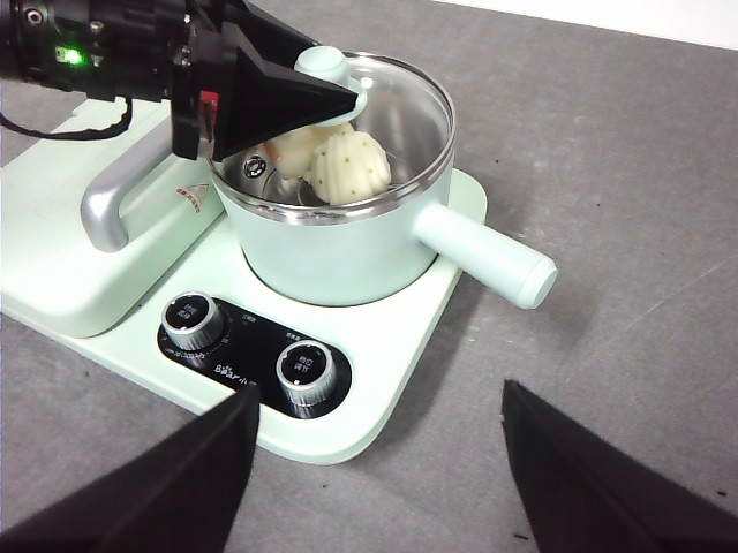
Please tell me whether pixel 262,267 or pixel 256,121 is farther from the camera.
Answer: Pixel 262,267.
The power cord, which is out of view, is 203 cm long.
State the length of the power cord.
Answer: The power cord is 203 cm long.
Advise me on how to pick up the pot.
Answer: Grip its side handle and keep it level.
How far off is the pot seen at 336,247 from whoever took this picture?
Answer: 29.9 centimetres.
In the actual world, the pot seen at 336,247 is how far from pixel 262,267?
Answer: 6.9 centimetres.
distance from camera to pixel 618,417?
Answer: 34.9 centimetres.
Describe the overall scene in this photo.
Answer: A pale mint-green cooking appliance with two control knobs sits on a grey surface, with a pot resting on it. A black robotic gripper reaches in from the upper left over the pot, which has some pale food-like items inside. Two blurry dark fingers show at the bottom edge of the view.
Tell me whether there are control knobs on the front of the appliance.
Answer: Yes, there are knobs on its black front panel.
